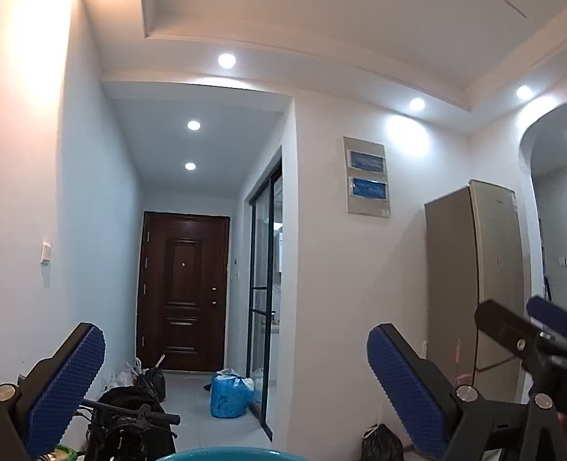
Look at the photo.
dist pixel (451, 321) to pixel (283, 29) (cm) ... 199
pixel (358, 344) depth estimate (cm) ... 172
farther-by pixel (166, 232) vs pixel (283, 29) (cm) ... 242
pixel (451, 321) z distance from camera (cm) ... 166
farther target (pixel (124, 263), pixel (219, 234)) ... pixel (219, 234)
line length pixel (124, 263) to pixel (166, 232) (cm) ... 122
